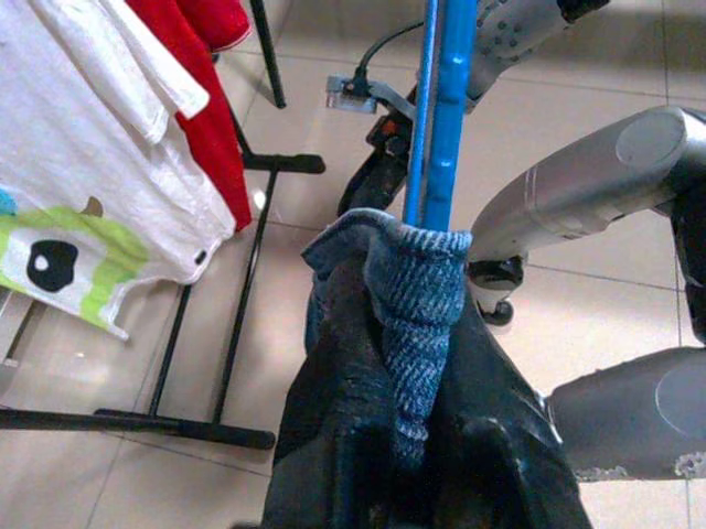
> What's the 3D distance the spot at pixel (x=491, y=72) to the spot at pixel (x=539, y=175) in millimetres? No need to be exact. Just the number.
166
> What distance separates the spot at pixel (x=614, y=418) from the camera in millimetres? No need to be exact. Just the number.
370
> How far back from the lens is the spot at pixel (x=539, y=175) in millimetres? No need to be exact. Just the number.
496
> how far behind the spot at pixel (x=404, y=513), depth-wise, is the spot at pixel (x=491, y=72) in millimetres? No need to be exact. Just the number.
310
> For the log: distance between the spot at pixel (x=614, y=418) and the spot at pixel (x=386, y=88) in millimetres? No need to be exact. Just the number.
338
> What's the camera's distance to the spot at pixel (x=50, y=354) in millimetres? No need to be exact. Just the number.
1025
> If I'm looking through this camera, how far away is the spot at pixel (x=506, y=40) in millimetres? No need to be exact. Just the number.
348
